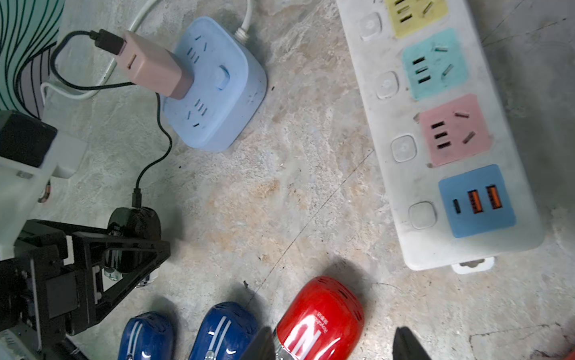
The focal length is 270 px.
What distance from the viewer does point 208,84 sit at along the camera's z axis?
0.257m

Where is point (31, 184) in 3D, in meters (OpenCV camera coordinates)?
(-0.178, 0.004, 0.222)

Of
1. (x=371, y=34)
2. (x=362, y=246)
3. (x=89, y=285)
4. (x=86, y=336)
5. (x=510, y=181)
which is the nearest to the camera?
(x=510, y=181)

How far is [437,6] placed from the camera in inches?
6.44

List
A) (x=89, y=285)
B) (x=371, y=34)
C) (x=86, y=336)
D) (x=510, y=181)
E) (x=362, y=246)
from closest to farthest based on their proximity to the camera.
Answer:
1. (x=510, y=181)
2. (x=371, y=34)
3. (x=362, y=246)
4. (x=89, y=285)
5. (x=86, y=336)

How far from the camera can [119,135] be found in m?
0.375

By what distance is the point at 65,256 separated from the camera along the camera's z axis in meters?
0.219

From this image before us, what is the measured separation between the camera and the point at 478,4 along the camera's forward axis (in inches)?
6.96

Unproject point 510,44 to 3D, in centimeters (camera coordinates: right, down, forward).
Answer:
(15.1, -8.6, 16.5)

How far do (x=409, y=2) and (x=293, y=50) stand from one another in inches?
4.25

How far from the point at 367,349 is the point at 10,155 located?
281 millimetres

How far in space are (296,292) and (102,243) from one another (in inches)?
6.25

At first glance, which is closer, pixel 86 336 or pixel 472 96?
pixel 472 96

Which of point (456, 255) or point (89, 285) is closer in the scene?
point (456, 255)

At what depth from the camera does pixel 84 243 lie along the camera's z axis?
223 millimetres

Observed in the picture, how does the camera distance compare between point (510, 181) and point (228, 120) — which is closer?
point (510, 181)

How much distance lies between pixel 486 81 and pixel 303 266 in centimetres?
18.1

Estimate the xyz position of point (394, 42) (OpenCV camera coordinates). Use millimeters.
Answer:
(73, -86, 176)

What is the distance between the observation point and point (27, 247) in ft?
0.669

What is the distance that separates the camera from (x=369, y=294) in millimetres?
200

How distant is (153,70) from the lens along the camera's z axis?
23.9 cm

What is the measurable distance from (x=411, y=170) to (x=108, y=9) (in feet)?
1.483

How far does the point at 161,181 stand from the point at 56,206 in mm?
219
